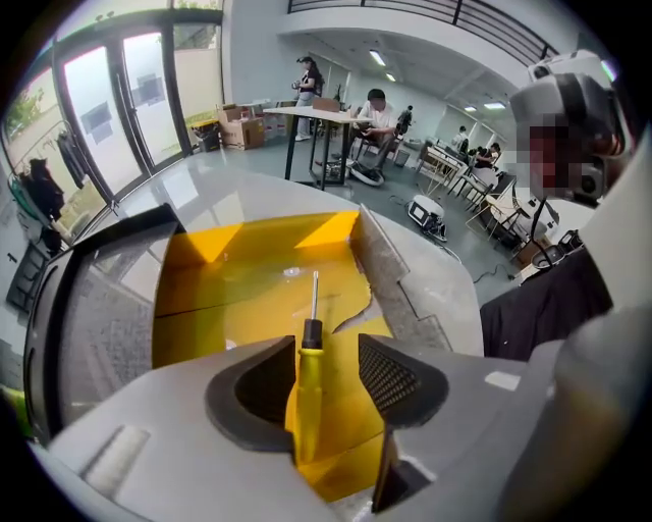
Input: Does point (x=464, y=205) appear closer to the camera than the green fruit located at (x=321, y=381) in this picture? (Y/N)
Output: Not found
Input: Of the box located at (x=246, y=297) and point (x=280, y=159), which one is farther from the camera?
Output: point (x=280, y=159)
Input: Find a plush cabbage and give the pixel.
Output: Not in this picture
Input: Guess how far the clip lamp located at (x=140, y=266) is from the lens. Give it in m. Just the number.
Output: Not in this picture
